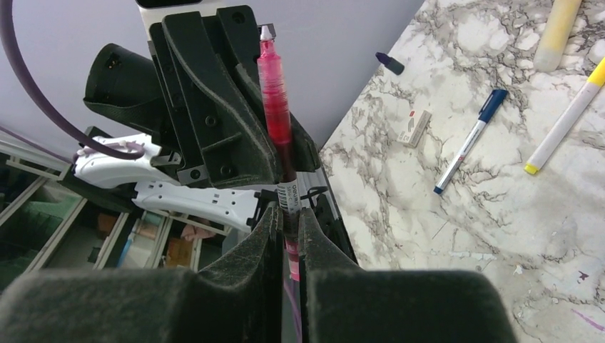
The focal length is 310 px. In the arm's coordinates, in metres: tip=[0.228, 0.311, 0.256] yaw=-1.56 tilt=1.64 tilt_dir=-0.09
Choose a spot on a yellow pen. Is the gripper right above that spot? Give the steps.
Yellow pen: pixel (566, 117)
Where the gripper would land: (556, 321)
Gap right in the picture ≈ 0.103 m
Gap up in the picture ≈ 0.144 m
Picture right, in the arm's axes = (cos(yaw), sin(yaw)) = (cos(-1.56), sin(-1.56)) = (0.011, -1.000)
Picture up, in the arm's axes = (-sin(yaw), cos(yaw)) = (1.000, 0.011)
Move = gap right × picture right + gap up × picture up = 0.103 × (0.011, -1.000) + 0.144 × (1.000, 0.011) = (0.145, -0.101) m
New position = tip + move = (0.228, 0.311) + (0.145, -0.101) = (0.373, 0.210) m
Length of the move = √(0.145² + (-0.101)²) = 0.177 m
Lined up (within 0.02 m)? 0.177 ≥ 0.02, so no
